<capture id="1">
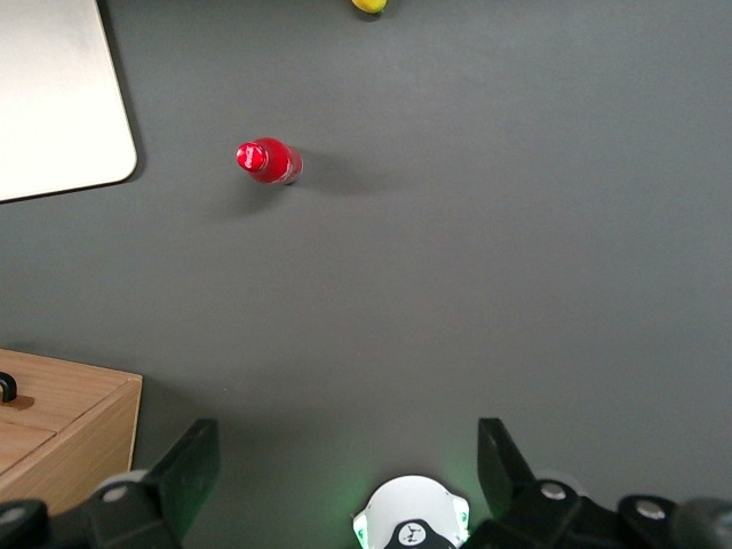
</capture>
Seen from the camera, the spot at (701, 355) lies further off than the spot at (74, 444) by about 162 millimetres.
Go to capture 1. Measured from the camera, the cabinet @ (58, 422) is 529 millimetres away.
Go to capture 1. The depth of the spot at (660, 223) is 645 millimetres.
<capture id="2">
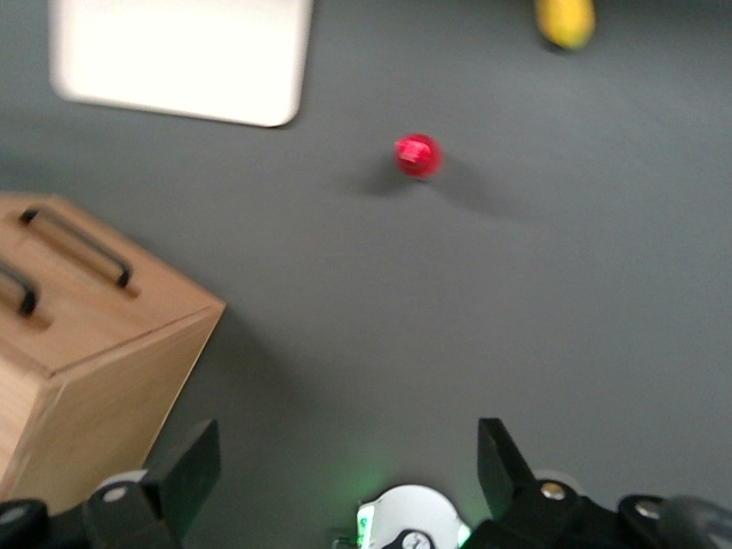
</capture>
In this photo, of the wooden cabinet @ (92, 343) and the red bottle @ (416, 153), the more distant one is the red bottle.
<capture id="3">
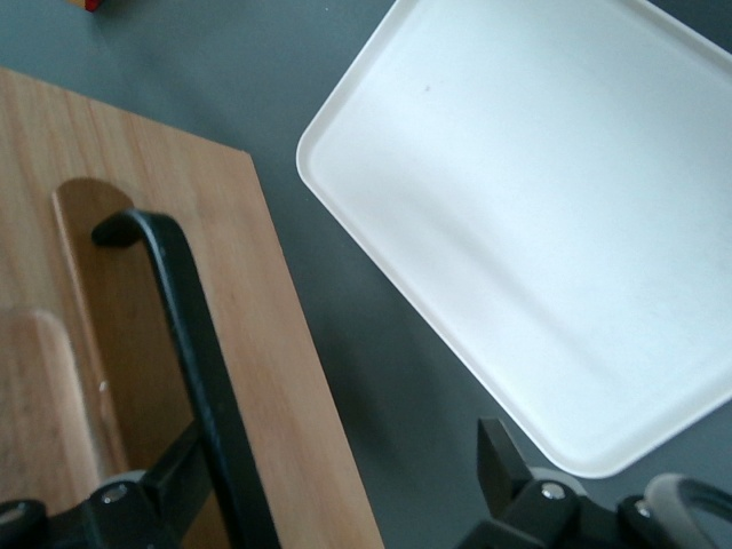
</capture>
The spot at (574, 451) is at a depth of 326 millimetres.
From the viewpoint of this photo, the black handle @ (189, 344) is 128 millimetres away.
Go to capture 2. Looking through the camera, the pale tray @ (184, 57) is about 642 millimetres away.
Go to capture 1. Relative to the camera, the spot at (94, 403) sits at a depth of 586 millimetres.
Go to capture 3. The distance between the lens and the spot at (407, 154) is 379 millimetres.
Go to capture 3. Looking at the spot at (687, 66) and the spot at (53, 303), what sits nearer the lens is the spot at (53, 303).
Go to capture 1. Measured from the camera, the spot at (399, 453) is 705 millimetres away.
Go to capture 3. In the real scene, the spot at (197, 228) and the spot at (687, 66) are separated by 321 millimetres, point to point.
